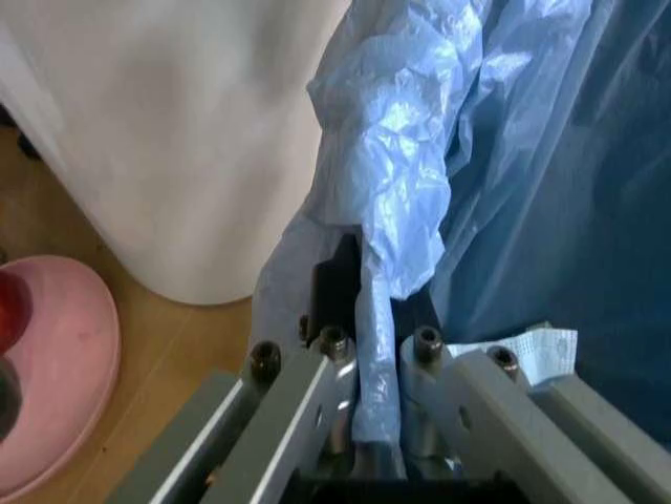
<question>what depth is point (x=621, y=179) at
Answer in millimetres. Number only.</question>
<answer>181</answer>
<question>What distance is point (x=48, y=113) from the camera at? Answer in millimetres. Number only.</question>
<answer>247</answer>
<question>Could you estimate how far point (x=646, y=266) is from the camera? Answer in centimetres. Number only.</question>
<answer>19.0</answer>
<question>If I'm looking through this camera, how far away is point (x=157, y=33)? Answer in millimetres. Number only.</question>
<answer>194</answer>
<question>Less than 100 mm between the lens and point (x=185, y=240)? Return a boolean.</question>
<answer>False</answer>
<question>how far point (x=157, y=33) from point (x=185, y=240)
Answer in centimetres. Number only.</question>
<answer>18.4</answer>
